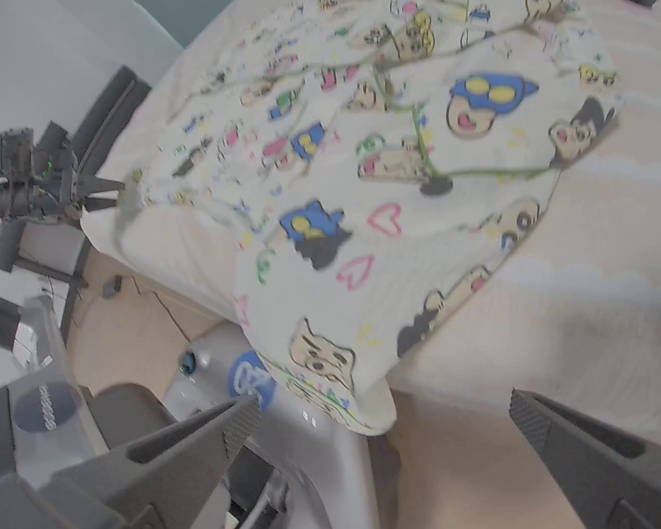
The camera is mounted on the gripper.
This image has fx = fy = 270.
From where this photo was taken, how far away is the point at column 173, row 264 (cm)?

approximately 29.8 centimetres

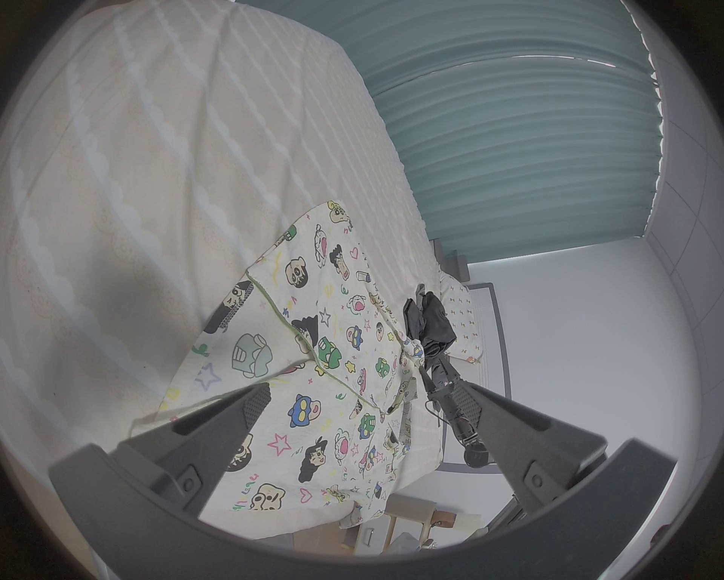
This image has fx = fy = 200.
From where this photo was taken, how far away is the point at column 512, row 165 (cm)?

approximately 101.4 centimetres

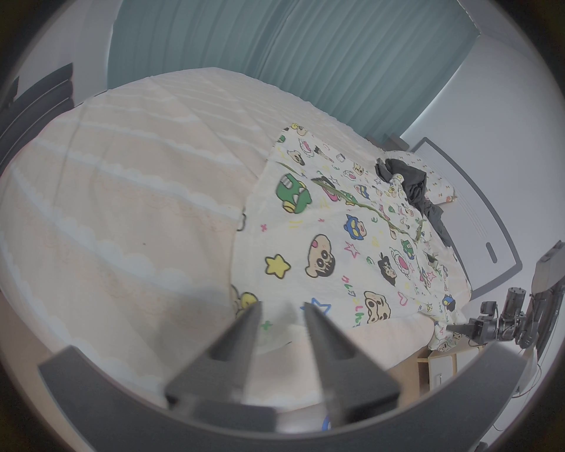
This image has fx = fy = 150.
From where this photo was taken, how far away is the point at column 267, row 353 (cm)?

approximately 9.0 centimetres

